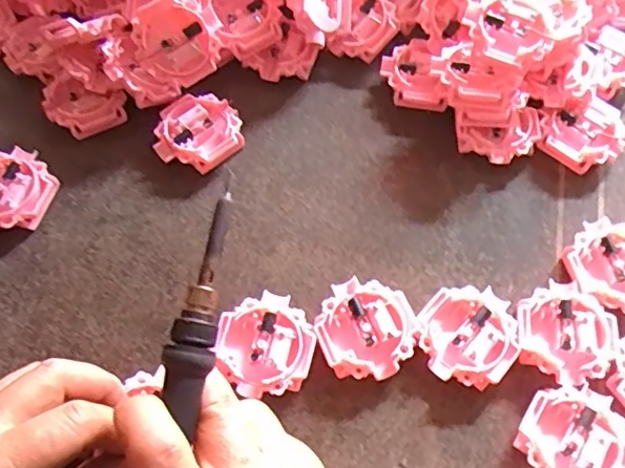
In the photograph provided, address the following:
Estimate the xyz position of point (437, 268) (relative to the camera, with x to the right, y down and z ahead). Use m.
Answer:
(0.074, 0.020, 0.346)

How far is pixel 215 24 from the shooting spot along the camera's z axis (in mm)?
387

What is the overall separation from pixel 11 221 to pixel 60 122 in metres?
0.072

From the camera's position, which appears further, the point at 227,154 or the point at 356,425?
the point at 227,154

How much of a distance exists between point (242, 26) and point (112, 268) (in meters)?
0.178

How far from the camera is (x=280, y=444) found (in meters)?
0.270

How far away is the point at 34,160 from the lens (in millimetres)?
365

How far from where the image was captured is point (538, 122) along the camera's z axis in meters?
0.375

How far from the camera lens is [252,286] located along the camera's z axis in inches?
13.43

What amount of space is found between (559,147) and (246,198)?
19.9 cm

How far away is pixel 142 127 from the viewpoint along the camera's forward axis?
38.5cm

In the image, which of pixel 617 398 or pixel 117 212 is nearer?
pixel 617 398

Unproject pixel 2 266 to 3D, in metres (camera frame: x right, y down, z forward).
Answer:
(-0.180, 0.019, 0.350)

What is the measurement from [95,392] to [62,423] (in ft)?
0.109

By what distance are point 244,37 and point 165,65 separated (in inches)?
2.20

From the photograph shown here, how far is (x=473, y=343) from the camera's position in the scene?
309 mm

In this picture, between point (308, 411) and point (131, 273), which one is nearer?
point (308, 411)

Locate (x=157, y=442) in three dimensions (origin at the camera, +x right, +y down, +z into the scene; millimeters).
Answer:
(-58, 78, 223)

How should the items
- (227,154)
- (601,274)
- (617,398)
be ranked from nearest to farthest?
(617,398)
(601,274)
(227,154)

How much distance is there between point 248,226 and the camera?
0.355 meters

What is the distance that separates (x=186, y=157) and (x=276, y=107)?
7.3cm

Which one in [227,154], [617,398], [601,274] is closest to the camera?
[617,398]

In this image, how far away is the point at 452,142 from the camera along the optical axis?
1.272 feet
